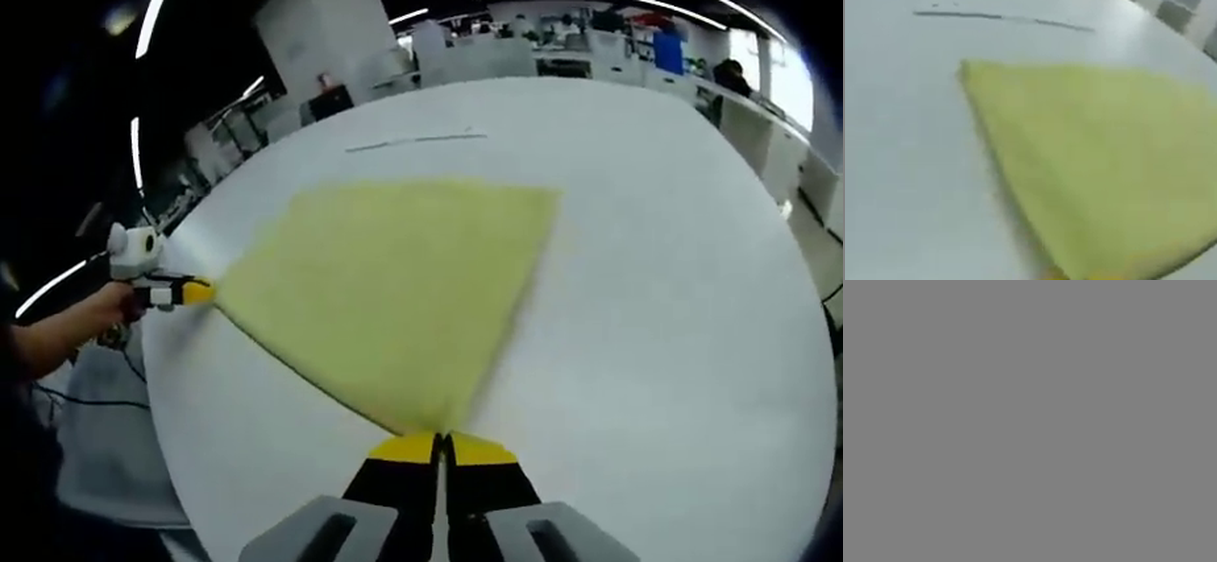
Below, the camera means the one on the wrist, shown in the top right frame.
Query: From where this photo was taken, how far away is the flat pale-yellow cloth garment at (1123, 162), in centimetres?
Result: Roughly 18.6cm
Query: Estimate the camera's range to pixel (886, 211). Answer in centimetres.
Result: Roughly 12.8cm
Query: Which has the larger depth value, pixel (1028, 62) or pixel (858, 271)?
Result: Pixel (1028, 62)
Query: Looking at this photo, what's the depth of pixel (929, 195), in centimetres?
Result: Roughly 14.2cm
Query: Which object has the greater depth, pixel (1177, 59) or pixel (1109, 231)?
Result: Pixel (1177, 59)
